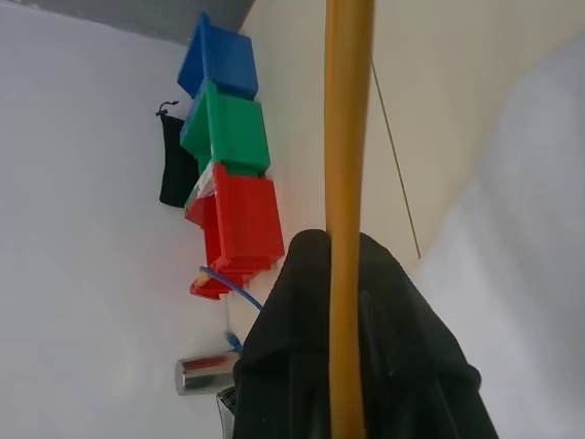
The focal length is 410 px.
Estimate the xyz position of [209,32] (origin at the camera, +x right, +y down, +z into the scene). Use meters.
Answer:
(-0.124, -0.281, 0.606)

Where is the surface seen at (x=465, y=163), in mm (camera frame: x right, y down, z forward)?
(110, -36, 256)

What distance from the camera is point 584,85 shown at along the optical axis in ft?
0.62

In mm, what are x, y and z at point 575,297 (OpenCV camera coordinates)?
(131, 36, 184)

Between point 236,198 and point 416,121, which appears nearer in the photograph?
point 416,121

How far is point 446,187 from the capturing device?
0.884 ft

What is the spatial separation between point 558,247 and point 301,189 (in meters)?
0.31

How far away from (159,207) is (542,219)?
580 mm

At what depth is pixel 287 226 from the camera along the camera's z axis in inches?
19.70

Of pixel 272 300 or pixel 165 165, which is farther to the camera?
pixel 165 165

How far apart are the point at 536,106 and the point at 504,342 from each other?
0.13 m

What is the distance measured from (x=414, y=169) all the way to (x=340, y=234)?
0.821 feet

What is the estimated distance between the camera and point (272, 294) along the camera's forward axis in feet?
0.22

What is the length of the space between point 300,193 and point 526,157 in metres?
0.29

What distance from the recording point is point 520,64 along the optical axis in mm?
222

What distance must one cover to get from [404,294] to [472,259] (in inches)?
7.74

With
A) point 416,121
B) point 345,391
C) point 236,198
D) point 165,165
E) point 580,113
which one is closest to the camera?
point 345,391

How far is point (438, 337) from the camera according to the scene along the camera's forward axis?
0.06 metres

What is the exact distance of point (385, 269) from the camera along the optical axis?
0.07m

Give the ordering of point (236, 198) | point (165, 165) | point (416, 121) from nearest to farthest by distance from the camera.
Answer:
point (416, 121)
point (236, 198)
point (165, 165)

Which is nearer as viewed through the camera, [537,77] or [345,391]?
[345,391]

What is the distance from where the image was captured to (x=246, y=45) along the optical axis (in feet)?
2.07

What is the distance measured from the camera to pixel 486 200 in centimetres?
23.2
